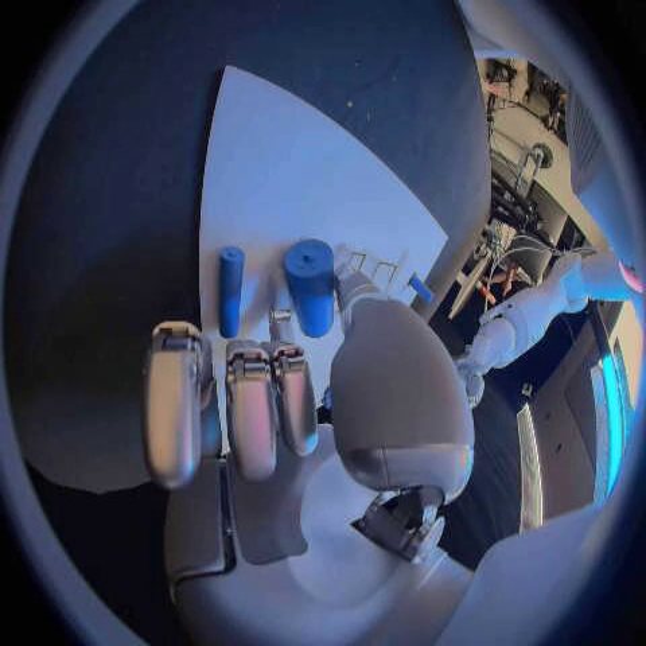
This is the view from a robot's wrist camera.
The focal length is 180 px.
Please report the distance between the lens and point (181,191).
A: 4.9 inches
B: 2.5 inches
=> B
Depth of point (217,164) from the viewer?
A: 2.6 inches
B: 1.8 inches
=> A
Estimate how far from the lens point (164,244) is.
A: 2.0 inches
B: 1.4 inches
C: 2.9 inches
=> C
Can you tell how far point (183,291) is from the camera?
A: 7.7 inches
B: 3.7 inches
=> B
Compute the norm of the vector from point (164,244) to point (267,150).
A: 2.7 inches
B: 5.3 inches
=> A
What distance is point (267,150) from the camera at?
A: 3.0 inches
B: 1.0 inches
C: 1.7 inches
=> A
How far is it from point (183,291) over to point (217,164)?
A: 2.5 inches
B: 5.1 inches
=> A
How far away does point (182,246) sit from the point where this was shot?
A: 20.7 inches
B: 3.2 inches
C: 5.9 inches
D: 11.1 inches
=> B
